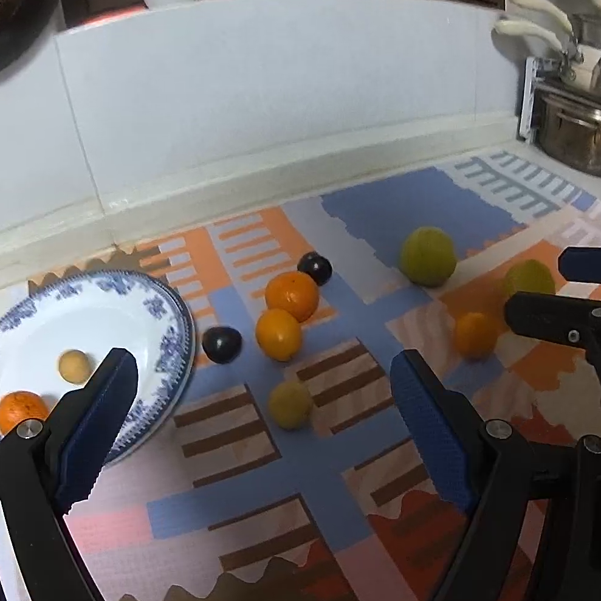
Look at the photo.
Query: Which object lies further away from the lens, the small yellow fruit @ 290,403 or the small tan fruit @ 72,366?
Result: The small tan fruit is farther.
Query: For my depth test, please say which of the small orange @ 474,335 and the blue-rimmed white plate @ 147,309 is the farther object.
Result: The farther one is the blue-rimmed white plate.
